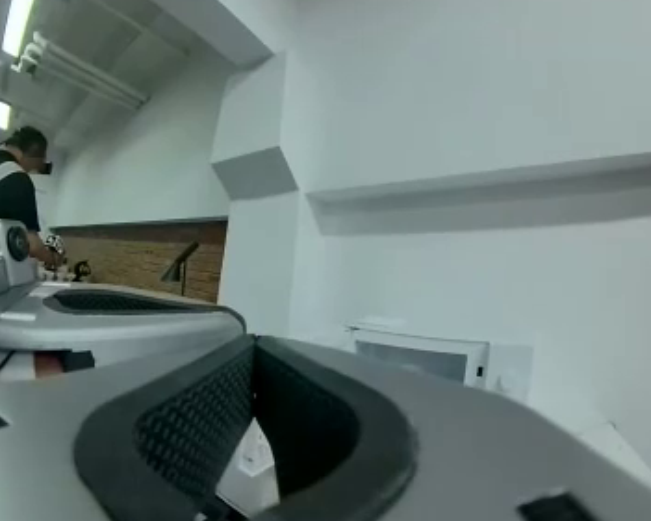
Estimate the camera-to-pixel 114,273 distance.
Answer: around 2.26m
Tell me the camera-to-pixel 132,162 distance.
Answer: around 2.14m
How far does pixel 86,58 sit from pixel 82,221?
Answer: around 2.04m
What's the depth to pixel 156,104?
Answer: around 2.10m
